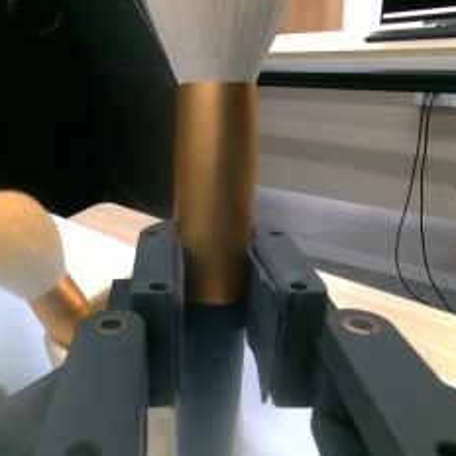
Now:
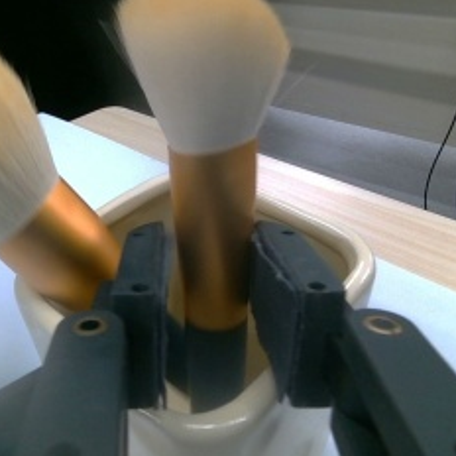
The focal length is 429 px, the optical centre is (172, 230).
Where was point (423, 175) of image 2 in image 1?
[393, 241]
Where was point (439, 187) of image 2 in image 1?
[412, 250]
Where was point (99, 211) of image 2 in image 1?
[86, 294]
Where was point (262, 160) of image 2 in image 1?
hidden
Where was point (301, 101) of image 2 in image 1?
[278, 179]
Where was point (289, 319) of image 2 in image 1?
on the gripper
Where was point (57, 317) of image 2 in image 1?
[63, 345]
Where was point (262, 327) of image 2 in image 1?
on the gripper
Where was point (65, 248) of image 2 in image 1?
[67, 309]
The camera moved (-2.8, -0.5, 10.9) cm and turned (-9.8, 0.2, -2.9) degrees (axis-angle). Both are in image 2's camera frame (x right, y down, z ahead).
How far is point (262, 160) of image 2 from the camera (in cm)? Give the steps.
Match in image 1: hidden, so can't triangulate
Estimated depth ≈ 41.9 cm
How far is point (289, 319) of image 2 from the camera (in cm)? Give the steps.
Match in image 1: it moves with the camera, so can't triangulate
Estimated depth ≈ 7.2 cm
